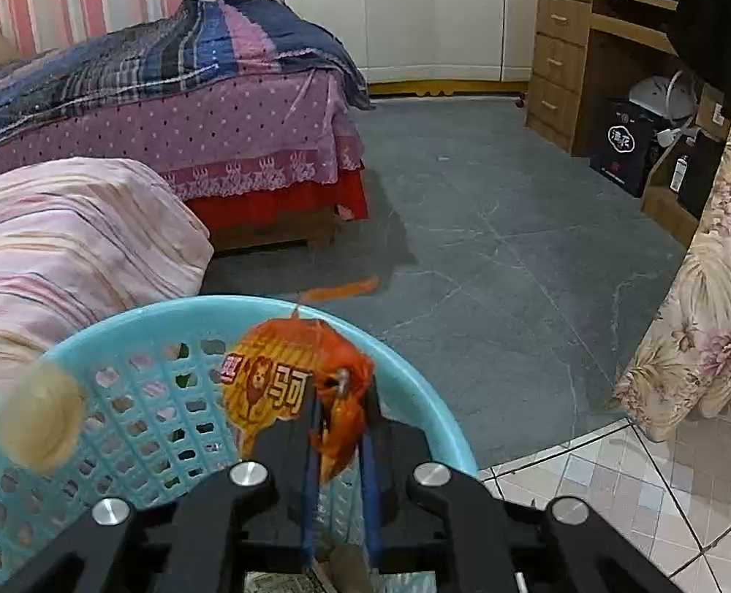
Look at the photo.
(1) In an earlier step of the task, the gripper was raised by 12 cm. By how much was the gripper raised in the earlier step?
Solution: The gripper was raised by 12 cm.
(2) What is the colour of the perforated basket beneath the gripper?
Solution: The perforated basket is light turquoise blue.
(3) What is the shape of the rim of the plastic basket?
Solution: The rim of the basket is rounded.
(4) Camera distance of point (2, 238)?
Solution: 1.0 feet
(5) Work out how far the wooden desk located at (592, 47) is from the camera's viewpoint.
Solution: 4.5 feet
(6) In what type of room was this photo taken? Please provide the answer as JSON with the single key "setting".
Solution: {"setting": "bedroom"}
